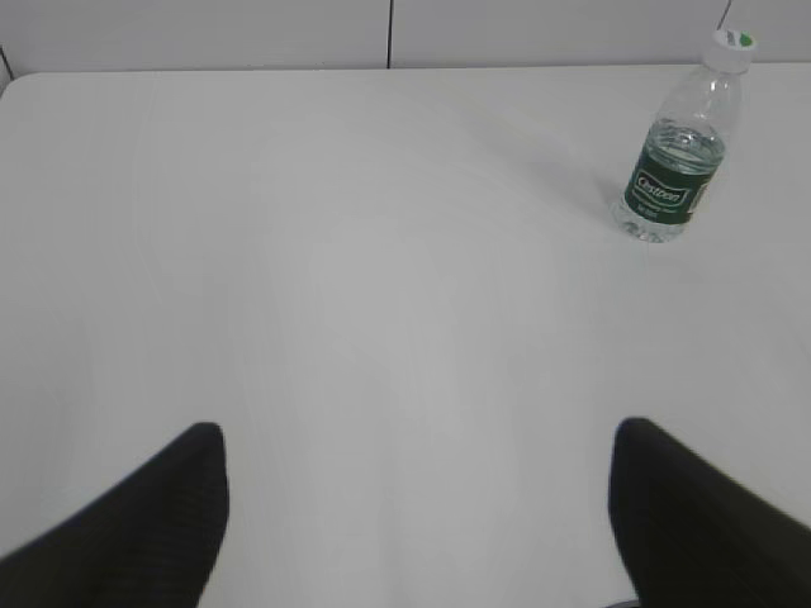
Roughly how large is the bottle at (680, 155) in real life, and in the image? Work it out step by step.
Physical span ≈ 17.3 cm
Edges: (640, 237), (742, 32)
Span in the image = √((742 - 640)² + (237 - 32)²) = 229 px
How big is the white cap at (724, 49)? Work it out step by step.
Physical span ≈ 2.9 cm
Edges: (709, 44), (751, 58)
Span in the image = √((751 - 709)² + (58 - 44)²) = 44 px
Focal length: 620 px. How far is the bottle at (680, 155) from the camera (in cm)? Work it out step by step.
Depth = focal length × physical span / span in the image = 620 × 17.3 / 229 = 46.8 cm
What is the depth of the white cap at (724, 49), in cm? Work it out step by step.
Depth = focal length × physical span / span in the image = 620 × 2.9 / 44 = 40.9 cm
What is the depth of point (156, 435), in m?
0.398
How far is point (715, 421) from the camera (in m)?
0.427
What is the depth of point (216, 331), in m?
0.455
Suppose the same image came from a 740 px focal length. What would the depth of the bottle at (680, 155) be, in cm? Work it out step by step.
Depth = focal length × physical span / span in the image = 740 × 17.3 / 229 = 55.9 cm
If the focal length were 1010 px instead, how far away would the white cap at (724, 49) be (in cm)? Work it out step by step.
Depth = focal length × physical span / span in the image = 1010 × 2.9 / 44 = 66.6 cm
